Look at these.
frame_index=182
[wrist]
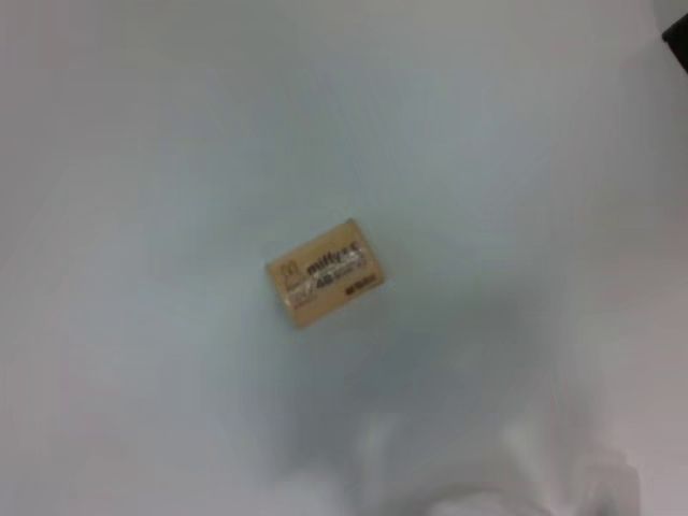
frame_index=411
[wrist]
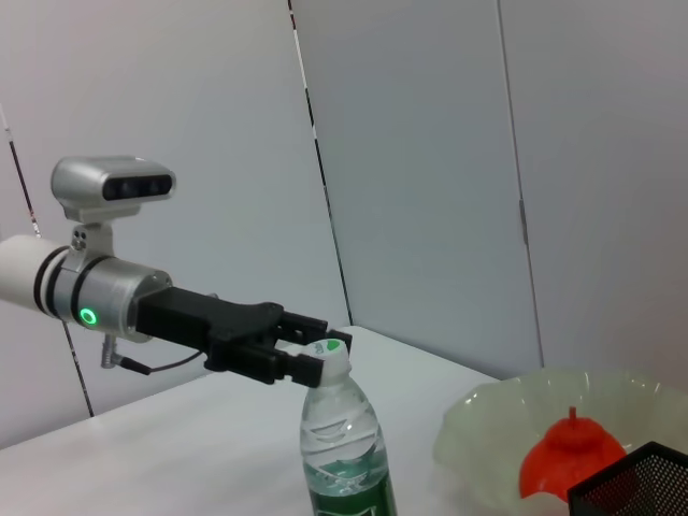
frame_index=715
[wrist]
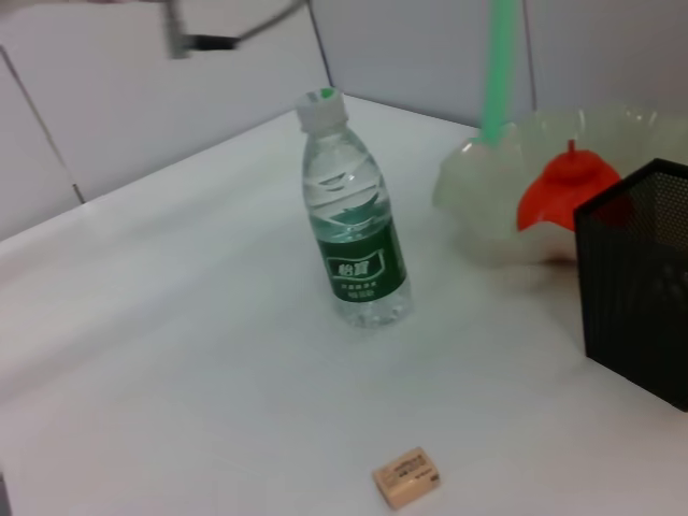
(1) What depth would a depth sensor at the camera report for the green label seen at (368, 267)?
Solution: 46.6 cm
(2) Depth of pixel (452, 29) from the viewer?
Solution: 74.0 cm
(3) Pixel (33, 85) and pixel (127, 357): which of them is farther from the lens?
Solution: pixel (33, 85)
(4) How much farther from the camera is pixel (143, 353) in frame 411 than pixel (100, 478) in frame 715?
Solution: 48.1 cm
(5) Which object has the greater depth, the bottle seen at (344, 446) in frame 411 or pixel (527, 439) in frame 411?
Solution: pixel (527, 439) in frame 411
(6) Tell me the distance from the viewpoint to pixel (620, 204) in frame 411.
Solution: 57.0 cm
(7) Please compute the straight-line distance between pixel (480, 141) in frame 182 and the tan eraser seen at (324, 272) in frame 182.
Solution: 7.0 cm
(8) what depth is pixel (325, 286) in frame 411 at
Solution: 104.3 cm
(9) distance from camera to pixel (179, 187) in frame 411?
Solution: 91.5 cm
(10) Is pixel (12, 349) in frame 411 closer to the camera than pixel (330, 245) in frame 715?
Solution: no
